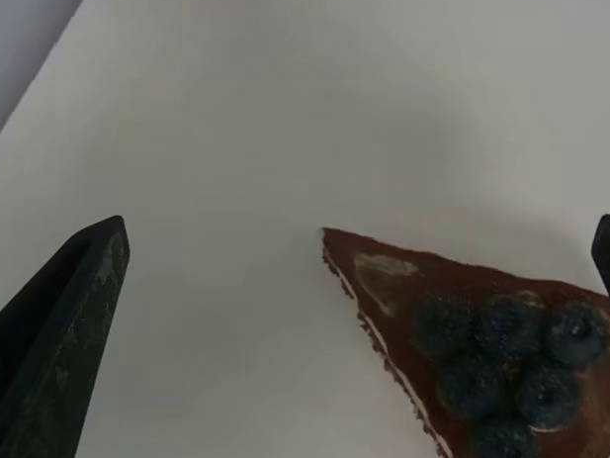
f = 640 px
Find the distance between the cake slice near 496,365 and the camera. Give it in mm. -> roughly 149 mm
Report the depth value at the spot at pixel 56,169. Give it in mm. -> roughly 228 mm
Report the depth value at the spot at pixel 309,57. Give it in mm. -> roughly 227 mm
Using depth, how far is the cake slice near 496,365 from the spot at pixel 309,57 in mm? -> roughly 128 mm
For this image, determine the depth of the spot at pixel 540,274. Give it in mm. -> roughly 208 mm
What is the distance between the camera and the spot at pixel 545,221 in mm? -> roughly 210 mm
Can you tell how far the spot at pixel 249,260 is from the camera in mm? -> roughly 217 mm
